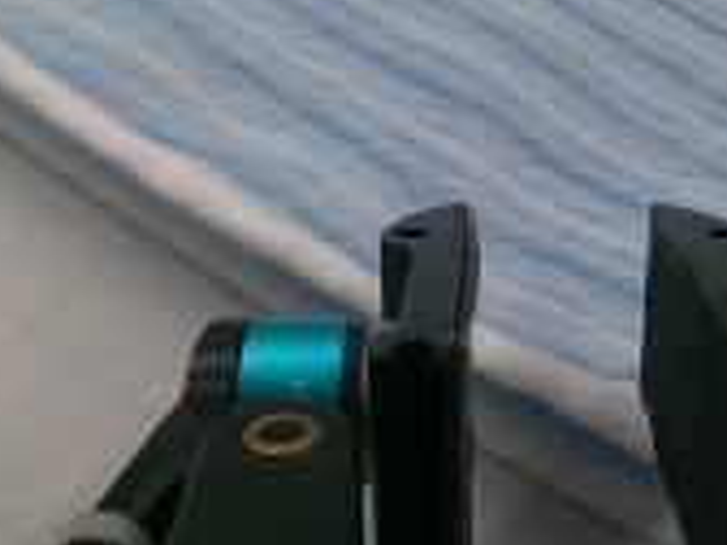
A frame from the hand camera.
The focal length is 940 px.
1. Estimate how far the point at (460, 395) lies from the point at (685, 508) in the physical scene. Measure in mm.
28 mm
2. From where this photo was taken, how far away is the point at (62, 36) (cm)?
15.3 cm
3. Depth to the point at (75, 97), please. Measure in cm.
14.7 cm
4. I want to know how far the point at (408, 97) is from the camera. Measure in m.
0.159 m
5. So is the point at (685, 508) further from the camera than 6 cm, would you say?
Yes
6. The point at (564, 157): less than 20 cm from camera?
Yes
